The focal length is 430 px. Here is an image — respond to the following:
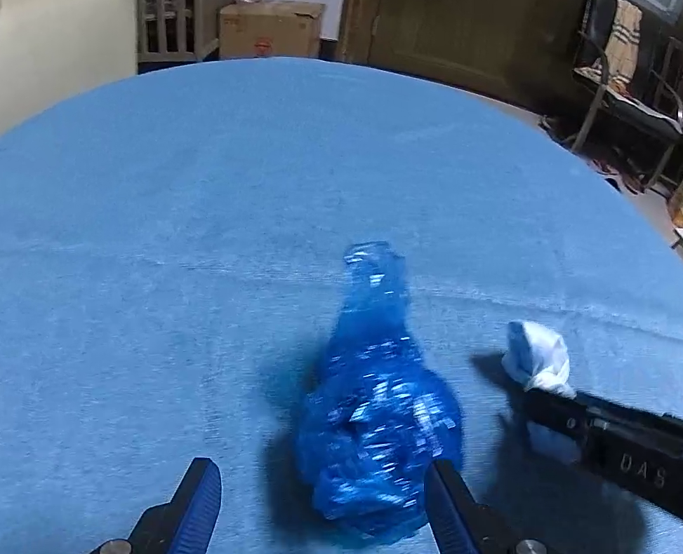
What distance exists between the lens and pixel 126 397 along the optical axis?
0.625 feet

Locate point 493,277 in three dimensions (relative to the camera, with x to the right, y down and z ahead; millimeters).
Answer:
(106, -2, 290)

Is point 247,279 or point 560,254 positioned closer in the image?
point 247,279

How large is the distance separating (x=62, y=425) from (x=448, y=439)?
0.182 meters

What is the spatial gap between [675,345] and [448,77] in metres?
2.389

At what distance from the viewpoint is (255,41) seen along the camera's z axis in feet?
5.877

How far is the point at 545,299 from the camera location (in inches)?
11.23

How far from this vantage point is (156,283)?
0.243 metres

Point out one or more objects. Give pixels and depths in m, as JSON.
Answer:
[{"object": "round blue table", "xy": [250, 192], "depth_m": 0.315}, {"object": "crumpled blue plastic bag", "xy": [377, 430], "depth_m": 0.138}]

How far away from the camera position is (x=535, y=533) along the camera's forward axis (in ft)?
0.560

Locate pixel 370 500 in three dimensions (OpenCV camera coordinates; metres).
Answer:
(0.011, 0.075, 0.132)

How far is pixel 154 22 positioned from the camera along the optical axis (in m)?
1.516

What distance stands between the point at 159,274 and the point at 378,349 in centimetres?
15.6

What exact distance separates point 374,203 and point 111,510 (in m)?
0.267

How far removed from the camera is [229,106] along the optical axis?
417 millimetres

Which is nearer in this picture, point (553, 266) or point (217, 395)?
point (217, 395)

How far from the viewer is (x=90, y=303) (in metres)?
0.226

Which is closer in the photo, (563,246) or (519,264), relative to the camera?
(519,264)
